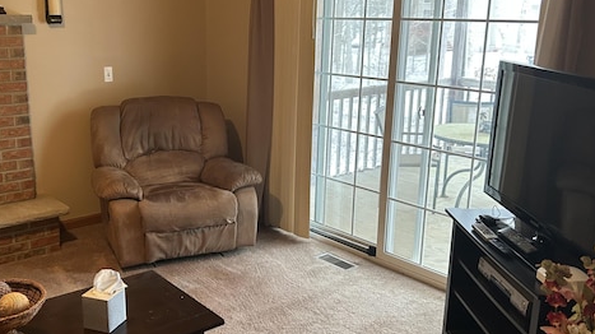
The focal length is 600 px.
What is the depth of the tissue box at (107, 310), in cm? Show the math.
Edge pixels: (93, 288), (93, 331)
True size across the view: about 15.2 cm
Size in the image = 331 - 288 = 43 px
Depth = focal length * true size / size in the image = 600 * 15.2 / 43 = 212.1 cm
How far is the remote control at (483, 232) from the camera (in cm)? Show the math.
Edge pixels: (475, 220), (496, 239)
True size across the view: about 12.1 cm
Size in the image = sqrt((496 - 475)^2 + (239 - 220)^2) = 28 px
Depth = focal length * true size / size in the image = 600 * 12.1 / 28 = 259.3 cm
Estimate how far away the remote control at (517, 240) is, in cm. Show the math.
Edge pixels: (500, 228), (535, 252)
True size across the view: about 17.1 cm
Size in the image = sqrt((535 - 500)^2 + (252 - 228)^2) = 42 px
Depth = focal length * true size / size in the image = 600 * 17.1 / 42 = 244.3 cm
